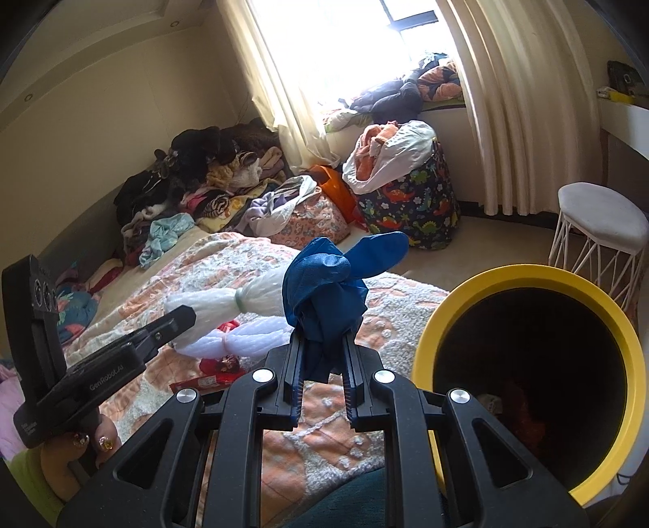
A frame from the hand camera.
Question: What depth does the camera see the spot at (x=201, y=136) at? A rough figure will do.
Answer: Depth: 58 in.

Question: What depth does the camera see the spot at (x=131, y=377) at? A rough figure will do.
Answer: Depth: 4 in.

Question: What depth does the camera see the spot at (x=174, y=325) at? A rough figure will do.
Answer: Depth: 6 in.

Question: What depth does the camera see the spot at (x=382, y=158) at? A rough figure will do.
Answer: Depth: 39 in.

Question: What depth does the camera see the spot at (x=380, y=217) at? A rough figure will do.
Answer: Depth: 47 in.

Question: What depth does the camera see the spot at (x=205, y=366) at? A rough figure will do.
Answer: Depth: 11 in.

